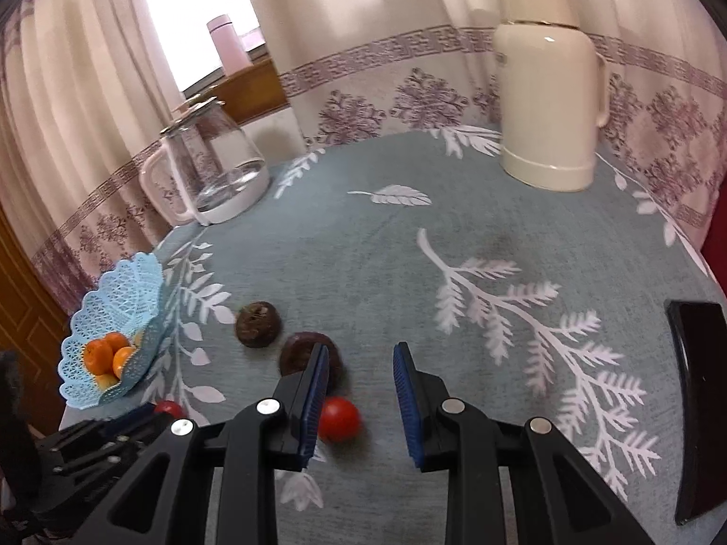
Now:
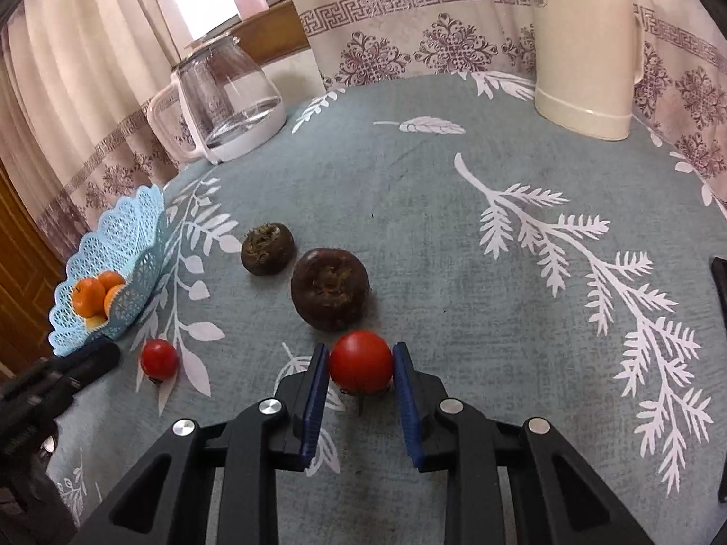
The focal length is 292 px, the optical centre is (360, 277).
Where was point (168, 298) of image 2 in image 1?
[172, 361]
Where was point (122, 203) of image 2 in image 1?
[122, 265]
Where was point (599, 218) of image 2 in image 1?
[549, 283]
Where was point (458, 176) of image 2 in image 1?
[421, 253]
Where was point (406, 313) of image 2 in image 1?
[372, 384]
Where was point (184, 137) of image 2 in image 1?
[175, 192]
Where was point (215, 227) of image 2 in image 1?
[209, 296]
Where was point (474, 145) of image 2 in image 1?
[437, 219]
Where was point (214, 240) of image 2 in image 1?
[210, 310]
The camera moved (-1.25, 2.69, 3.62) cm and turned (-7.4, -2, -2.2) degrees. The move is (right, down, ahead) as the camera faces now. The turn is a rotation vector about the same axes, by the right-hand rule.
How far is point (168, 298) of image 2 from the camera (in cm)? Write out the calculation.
Match in image 1: (172, 361)
Lens distortion: too large to triangulate
Estimated depth: about 22.2 cm
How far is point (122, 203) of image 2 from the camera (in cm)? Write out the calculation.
Match in image 1: (122, 265)
Lens distortion: too large to triangulate
Estimated depth: about 27.5 cm
